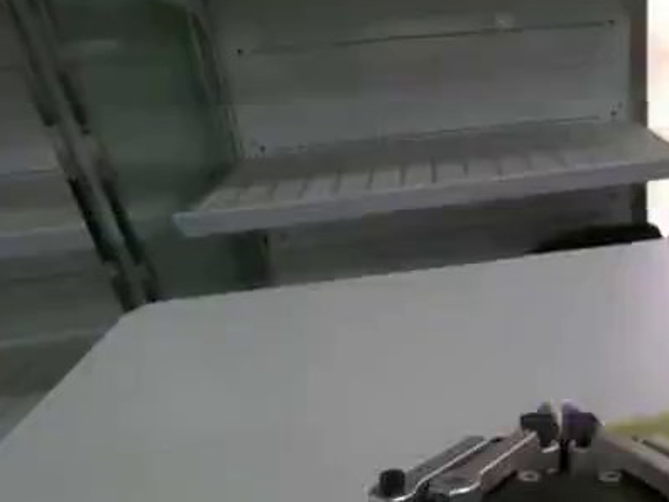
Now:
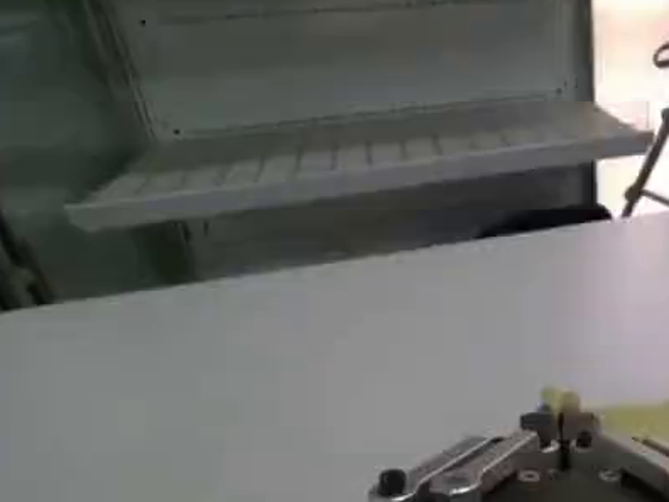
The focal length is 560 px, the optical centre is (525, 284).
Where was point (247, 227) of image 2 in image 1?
[320, 236]
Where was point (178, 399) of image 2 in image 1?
[294, 375]
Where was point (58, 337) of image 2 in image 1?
[193, 323]
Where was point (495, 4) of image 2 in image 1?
[555, 32]
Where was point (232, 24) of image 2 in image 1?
[316, 52]
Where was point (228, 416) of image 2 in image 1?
[336, 390]
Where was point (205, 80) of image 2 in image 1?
[289, 102]
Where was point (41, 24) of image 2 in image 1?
[162, 57]
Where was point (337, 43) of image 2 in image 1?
[407, 69]
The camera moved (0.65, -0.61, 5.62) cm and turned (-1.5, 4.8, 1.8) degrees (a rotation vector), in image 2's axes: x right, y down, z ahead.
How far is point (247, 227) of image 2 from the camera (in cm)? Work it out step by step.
Match in image 1: (320, 236)
Lens distortion: small
With the camera's turn undone = (320, 236) rotated by (1.5, -4.8, -1.8) degrees = (263, 227)
Disparity in x = 263 − 247 = 16 px
Pixels from centre = 263 − 525 = -262 px
Depth = (focal length × move right − pixels from centre × move ahead) ÷ disparity = (560 × 0.65 − (-262) × 5.62) ÷ 16 = (364 − (-1472.44)) ÷ 16 = 1836.44 ÷ 16 = 114.8 cm
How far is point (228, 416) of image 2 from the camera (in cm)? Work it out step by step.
Match in image 1: (336, 390)
Lens distortion: small
With the camera's turn undone = (336, 390) rotated by (1.5, -4.8, -1.8) degrees = (287, 385)
Disparity in x = 287 − 228 = 59 px
Pixels from centre = 287 − 525 = -238 px
Depth = (focal length × move right − pixels from centre × move ahead) ÷ disparity = (560 × 0.65 − (-238) × 5.62) ÷ 59 = (364 − (-1337.56)) ÷ 59 = 1701.56 ÷ 59 = 28.8 cm
